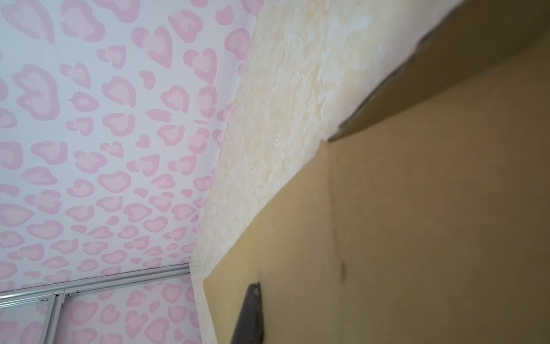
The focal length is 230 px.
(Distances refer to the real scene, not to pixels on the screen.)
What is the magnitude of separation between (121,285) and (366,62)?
93.3 centimetres

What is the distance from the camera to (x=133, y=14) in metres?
0.39

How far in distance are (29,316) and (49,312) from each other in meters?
0.05

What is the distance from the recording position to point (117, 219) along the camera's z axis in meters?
0.63

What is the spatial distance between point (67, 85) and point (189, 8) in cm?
27.5

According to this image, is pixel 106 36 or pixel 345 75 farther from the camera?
pixel 106 36

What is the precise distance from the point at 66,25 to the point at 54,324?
732mm

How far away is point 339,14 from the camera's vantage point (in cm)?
27.1

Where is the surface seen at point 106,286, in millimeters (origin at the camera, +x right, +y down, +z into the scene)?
(-567, 360, 724)

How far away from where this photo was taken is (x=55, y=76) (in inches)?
15.41

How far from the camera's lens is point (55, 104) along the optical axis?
41.7cm

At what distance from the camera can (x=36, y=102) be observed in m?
0.40

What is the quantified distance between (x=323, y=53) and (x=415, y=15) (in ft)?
0.35

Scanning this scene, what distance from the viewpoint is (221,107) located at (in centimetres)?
56.1

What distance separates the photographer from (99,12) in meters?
0.37

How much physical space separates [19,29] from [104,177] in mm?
307

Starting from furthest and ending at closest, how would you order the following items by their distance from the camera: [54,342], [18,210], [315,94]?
[54,342] → [18,210] → [315,94]

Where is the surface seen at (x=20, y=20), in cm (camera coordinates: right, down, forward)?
(-41.2, -22.9, 33.5)

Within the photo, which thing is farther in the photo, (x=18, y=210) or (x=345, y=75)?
(x=18, y=210)

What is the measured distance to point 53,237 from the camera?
0.58 meters

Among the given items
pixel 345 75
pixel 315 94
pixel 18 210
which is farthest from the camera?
pixel 18 210

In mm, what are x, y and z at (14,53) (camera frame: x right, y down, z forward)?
(-444, -189, 353)

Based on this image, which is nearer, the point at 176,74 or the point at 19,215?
the point at 176,74
